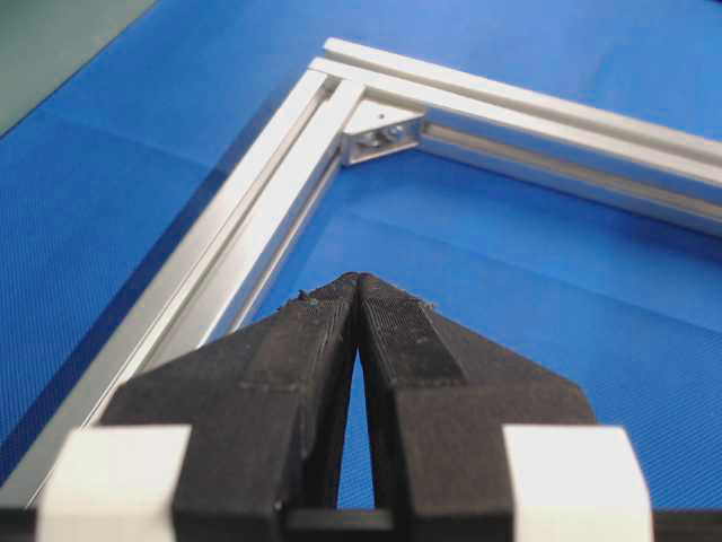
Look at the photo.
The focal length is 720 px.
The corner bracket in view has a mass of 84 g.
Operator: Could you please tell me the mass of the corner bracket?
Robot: The corner bracket has a mass of 84 g.
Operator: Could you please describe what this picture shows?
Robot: A dark two-fingered gripper with white blocks on its fingers is held over a blue surface, where silvery metal bars are joined at a corner by a bracket.
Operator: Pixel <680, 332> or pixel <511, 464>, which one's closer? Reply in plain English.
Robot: Between pixel <511, 464> and pixel <680, 332>, the one more in the foreground is pixel <511, 464>.
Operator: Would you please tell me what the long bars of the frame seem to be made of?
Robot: They seem to be made of a silvery metal, probably aluminium.
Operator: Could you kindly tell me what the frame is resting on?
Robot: The frame is resting on a blue surface.
